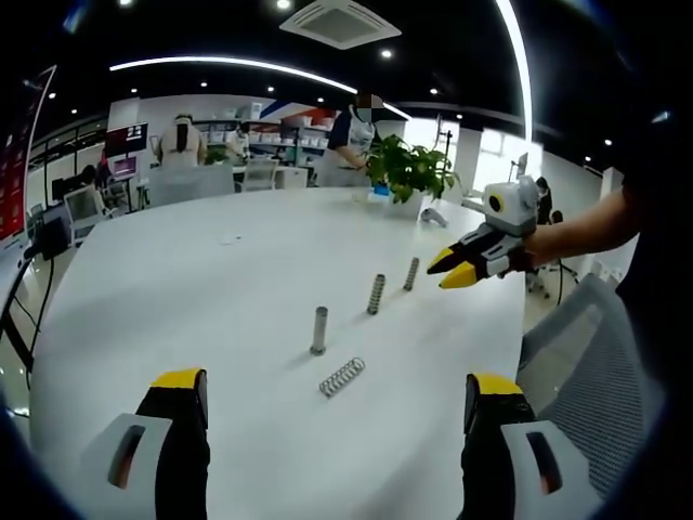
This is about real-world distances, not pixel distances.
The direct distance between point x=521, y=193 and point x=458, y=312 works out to 0.211m.
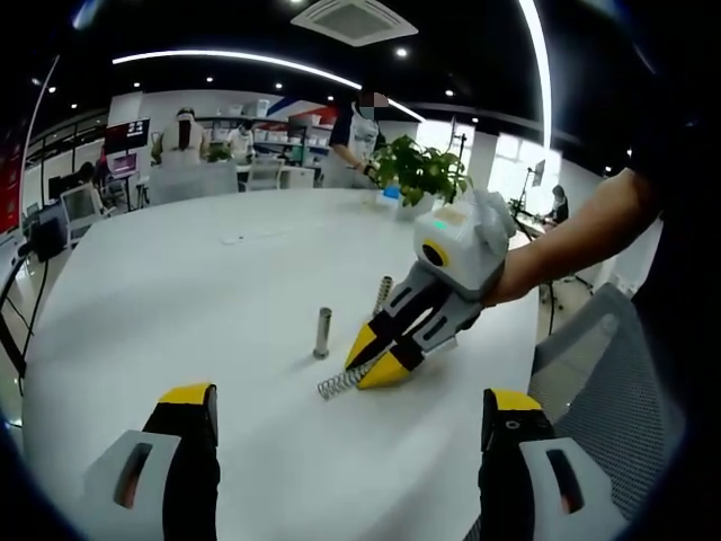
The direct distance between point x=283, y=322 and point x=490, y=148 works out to 5.672m.
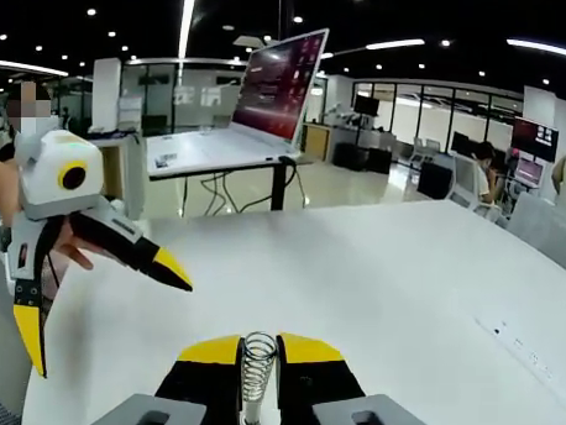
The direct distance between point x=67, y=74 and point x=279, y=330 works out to 6.462m.
